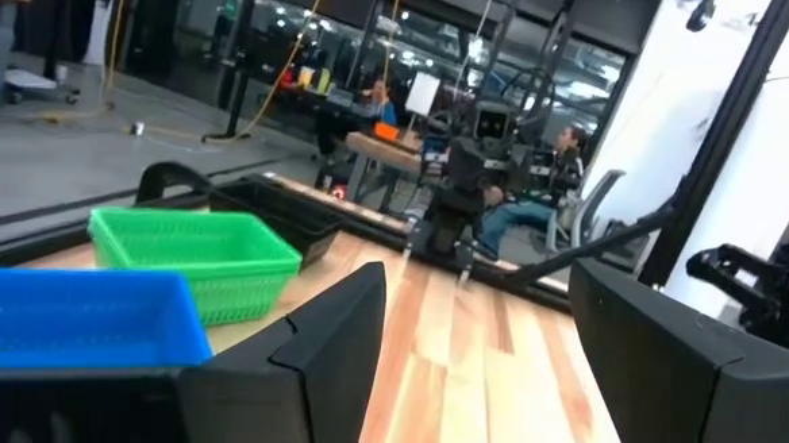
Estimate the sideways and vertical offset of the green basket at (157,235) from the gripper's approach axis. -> Left: 0.29 m; down: 0.12 m
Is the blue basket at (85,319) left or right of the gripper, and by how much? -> Left: 0.26 m
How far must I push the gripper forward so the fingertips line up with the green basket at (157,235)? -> 0.30 m
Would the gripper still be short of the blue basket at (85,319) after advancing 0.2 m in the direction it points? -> No
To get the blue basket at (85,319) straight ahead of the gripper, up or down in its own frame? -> Down
